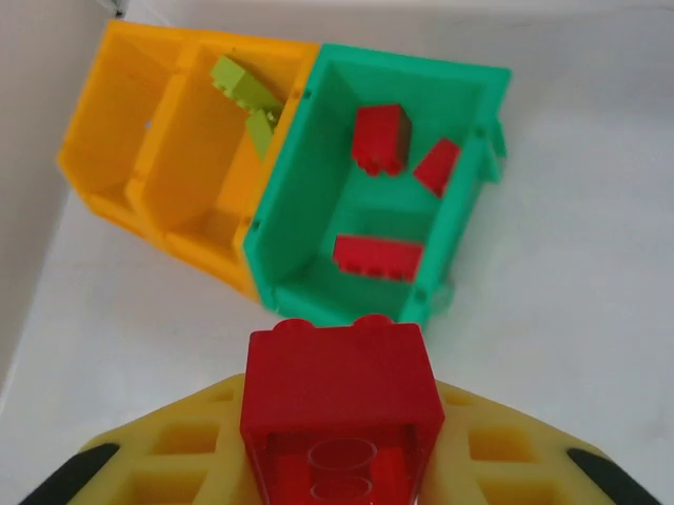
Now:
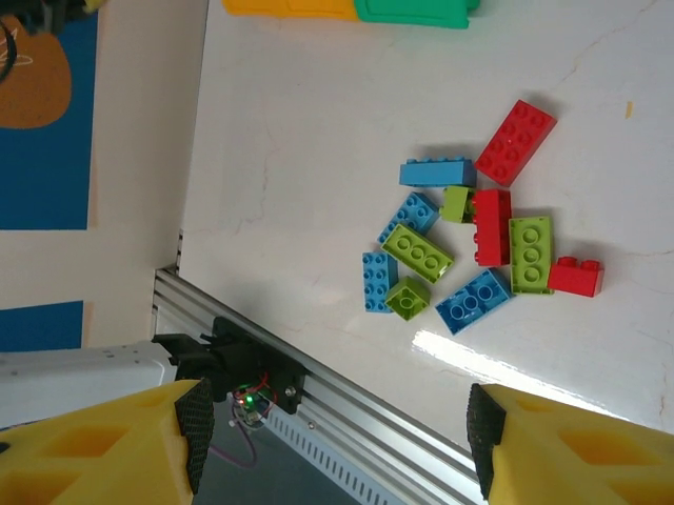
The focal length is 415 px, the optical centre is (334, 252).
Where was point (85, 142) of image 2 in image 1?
out of view
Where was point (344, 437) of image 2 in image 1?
out of view
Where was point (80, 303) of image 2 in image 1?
out of view
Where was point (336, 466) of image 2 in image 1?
out of view
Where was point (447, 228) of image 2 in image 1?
out of view
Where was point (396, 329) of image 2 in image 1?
out of view
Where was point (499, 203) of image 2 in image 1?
out of view
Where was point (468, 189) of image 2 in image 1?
out of view
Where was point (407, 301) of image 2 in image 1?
out of view
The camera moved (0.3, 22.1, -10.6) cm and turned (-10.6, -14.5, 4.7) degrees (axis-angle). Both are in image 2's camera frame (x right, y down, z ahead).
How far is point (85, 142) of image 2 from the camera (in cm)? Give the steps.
Same point in image 1: out of view, so can't triangulate
Depth ≈ 64.2 cm
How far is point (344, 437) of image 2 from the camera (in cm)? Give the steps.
Same point in image 1: out of view, so can't triangulate
Depth ≈ 49.7 cm
